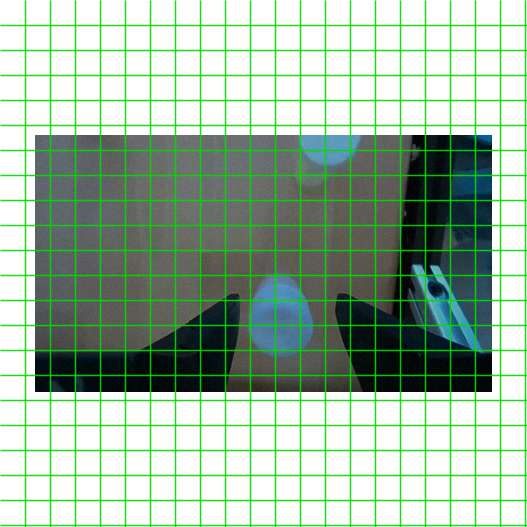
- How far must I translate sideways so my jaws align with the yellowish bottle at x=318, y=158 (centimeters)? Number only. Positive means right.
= 1.3
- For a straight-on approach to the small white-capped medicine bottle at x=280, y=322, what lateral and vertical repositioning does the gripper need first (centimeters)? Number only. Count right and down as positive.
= [-0.3, 0.5]
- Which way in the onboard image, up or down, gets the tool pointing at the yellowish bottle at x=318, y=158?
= up
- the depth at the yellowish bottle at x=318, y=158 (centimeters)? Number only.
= 9.9
